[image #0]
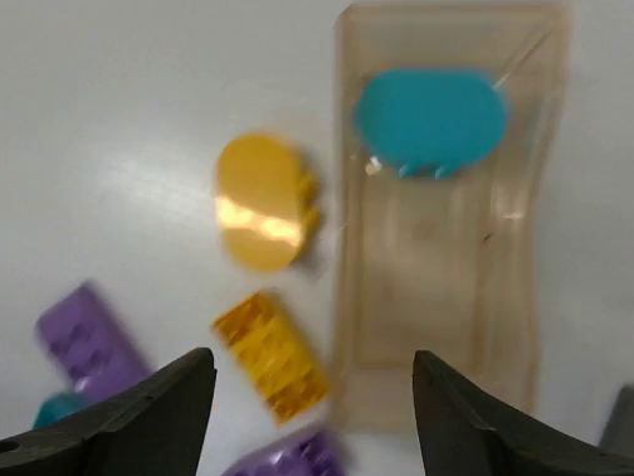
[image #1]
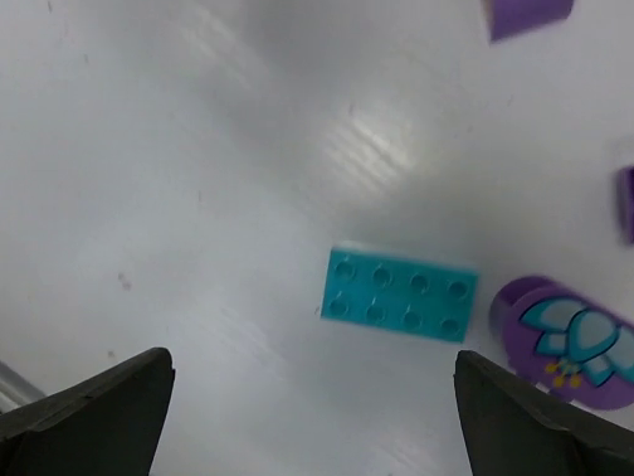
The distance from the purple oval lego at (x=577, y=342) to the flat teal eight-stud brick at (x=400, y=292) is 72 mm.
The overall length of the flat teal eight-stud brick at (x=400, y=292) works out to 63 mm.
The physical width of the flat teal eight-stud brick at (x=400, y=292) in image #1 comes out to 30 mm.
